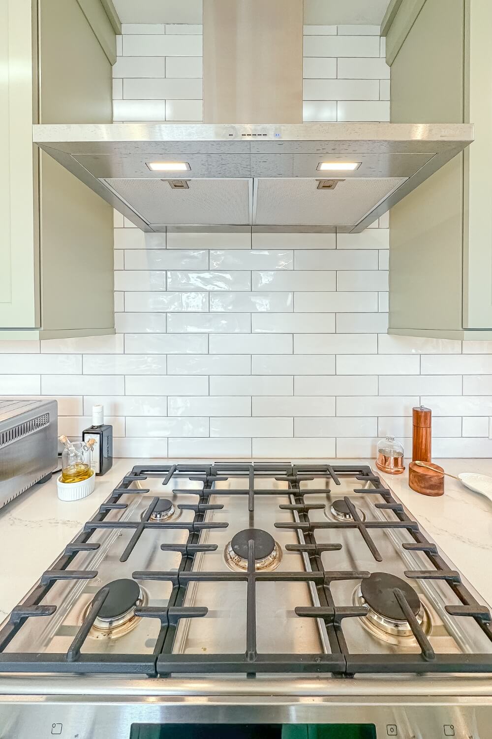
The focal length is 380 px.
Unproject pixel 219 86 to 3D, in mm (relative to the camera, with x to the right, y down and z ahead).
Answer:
(-70, -757, 1015)

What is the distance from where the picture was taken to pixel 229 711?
560 millimetres

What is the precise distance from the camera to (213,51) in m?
1.02

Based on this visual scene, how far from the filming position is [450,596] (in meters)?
0.77

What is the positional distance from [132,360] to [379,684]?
1139 mm

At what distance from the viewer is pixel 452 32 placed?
3.12 ft

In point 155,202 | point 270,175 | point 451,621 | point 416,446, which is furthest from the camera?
point 416,446

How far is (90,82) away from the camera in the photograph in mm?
1148

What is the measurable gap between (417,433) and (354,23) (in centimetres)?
140

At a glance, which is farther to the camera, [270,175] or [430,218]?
[430,218]

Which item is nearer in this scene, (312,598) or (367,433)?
(312,598)

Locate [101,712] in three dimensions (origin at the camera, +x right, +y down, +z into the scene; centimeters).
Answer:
(-21, 51, 56)

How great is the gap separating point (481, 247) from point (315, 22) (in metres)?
1.01

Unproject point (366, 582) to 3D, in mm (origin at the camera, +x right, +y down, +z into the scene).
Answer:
(243, 427, 763)

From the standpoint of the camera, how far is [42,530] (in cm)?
96

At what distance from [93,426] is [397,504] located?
0.98 m

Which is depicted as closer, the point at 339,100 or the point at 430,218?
the point at 430,218

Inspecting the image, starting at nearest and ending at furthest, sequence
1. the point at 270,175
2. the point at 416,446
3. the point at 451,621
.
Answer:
1. the point at 451,621
2. the point at 270,175
3. the point at 416,446

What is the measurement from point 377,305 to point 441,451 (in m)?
0.58

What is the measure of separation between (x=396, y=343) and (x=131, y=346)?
38.1 inches

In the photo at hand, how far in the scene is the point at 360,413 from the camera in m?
1.40

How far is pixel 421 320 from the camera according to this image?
3.72ft

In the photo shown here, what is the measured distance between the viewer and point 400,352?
1.38 meters
